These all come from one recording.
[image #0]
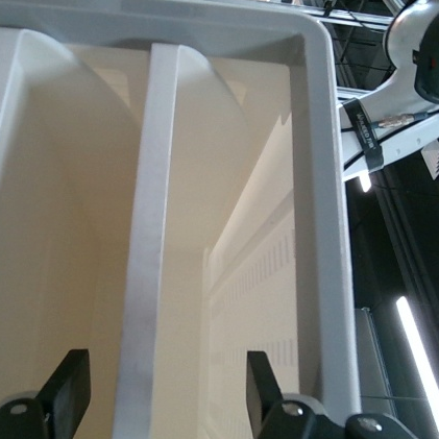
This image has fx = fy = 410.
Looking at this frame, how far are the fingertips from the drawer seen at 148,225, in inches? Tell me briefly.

Looks like 2.6 inches.

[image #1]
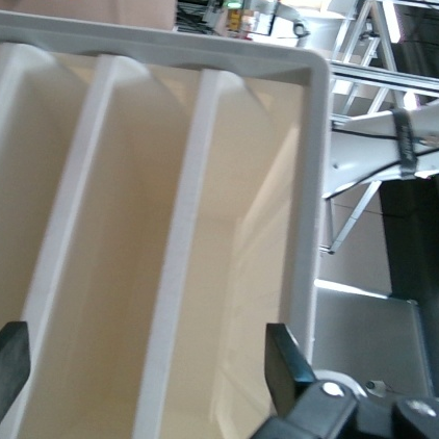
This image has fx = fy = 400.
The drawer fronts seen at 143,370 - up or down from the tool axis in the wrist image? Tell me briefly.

Needs to go down.

